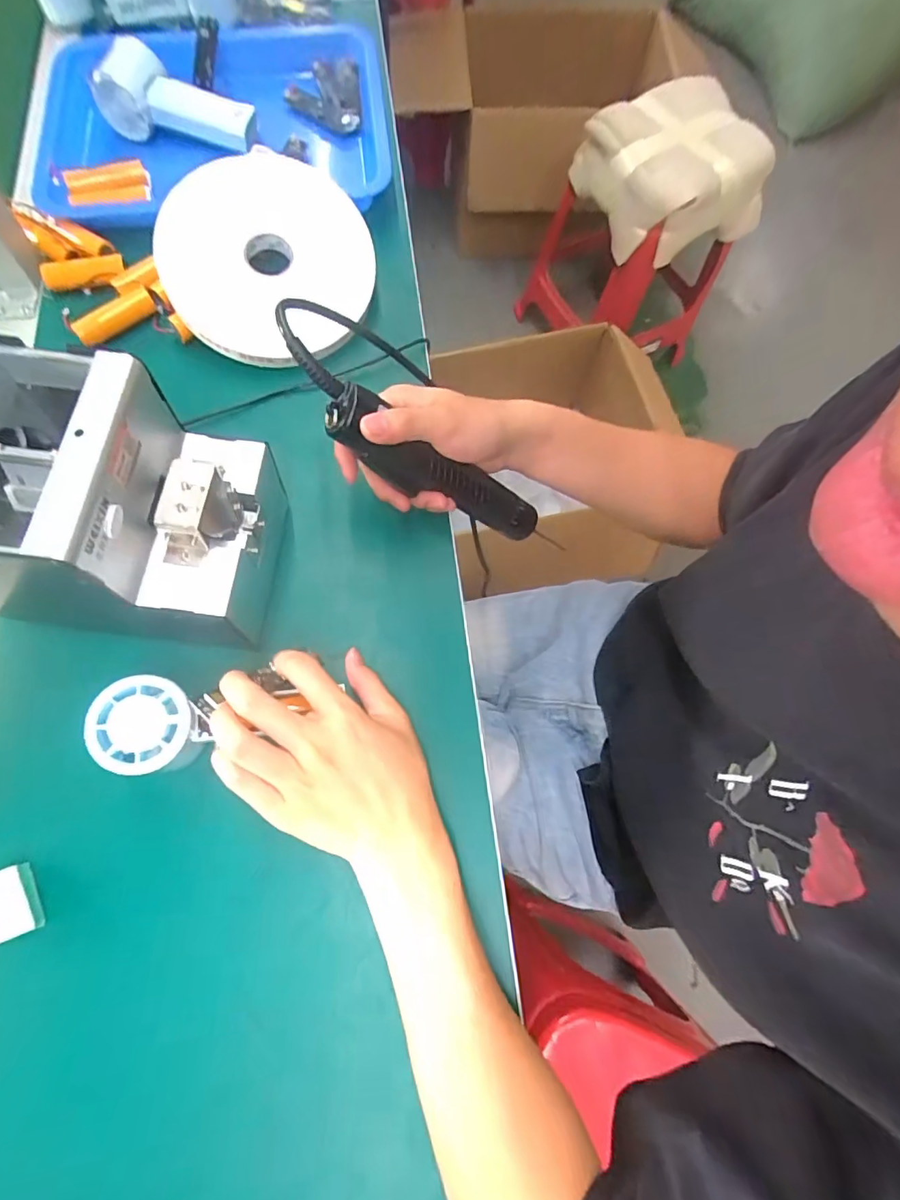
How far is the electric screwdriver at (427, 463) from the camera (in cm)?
38.8
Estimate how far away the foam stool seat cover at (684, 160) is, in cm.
101.2
